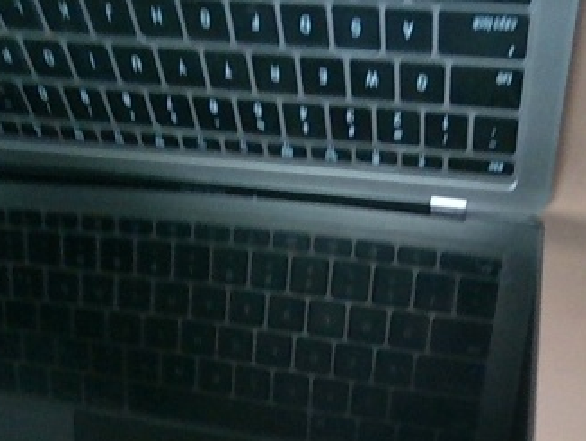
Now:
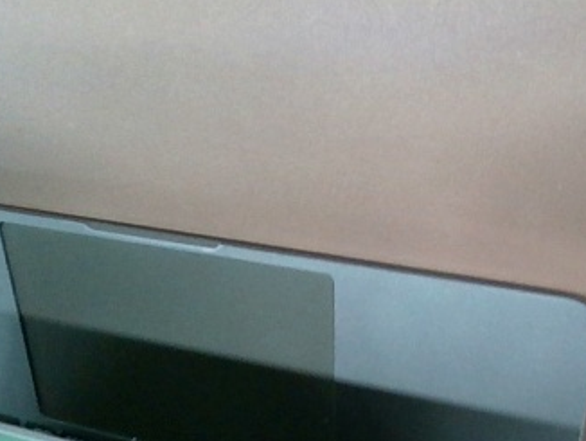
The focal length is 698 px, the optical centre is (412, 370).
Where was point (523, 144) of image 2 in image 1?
out of view
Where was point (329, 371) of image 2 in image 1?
out of view
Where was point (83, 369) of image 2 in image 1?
out of view
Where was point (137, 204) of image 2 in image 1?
out of view
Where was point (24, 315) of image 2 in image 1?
out of view
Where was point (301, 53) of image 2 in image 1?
out of view
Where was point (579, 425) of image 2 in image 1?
out of view
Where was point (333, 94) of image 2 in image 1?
out of view
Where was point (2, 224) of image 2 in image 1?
out of view
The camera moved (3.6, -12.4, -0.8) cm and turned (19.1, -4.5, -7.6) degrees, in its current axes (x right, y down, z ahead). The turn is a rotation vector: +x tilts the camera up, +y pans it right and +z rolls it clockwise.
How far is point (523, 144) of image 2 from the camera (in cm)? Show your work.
In image 1: out of view, so can't triangulate
Depth by eye ≈ 19.3 cm
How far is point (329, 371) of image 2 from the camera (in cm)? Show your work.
In image 1: out of view, so can't triangulate
Depth by eye ≈ 23.6 cm
